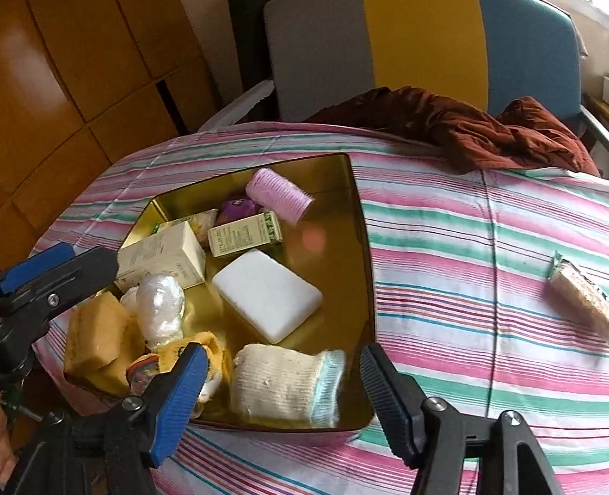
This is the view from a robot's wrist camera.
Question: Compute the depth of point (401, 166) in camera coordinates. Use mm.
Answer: Approximately 361 millimeters.

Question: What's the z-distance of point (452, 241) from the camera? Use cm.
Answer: Estimated at 25.9 centimeters.

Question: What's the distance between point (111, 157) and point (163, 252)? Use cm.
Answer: Somewhere around 89.6 centimeters.

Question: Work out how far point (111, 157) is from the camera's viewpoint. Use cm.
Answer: The camera is 84.9 centimeters from point (111, 157).

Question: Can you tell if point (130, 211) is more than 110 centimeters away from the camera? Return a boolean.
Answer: false

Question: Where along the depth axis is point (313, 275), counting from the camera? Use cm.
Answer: Estimated at 26.7 centimeters.

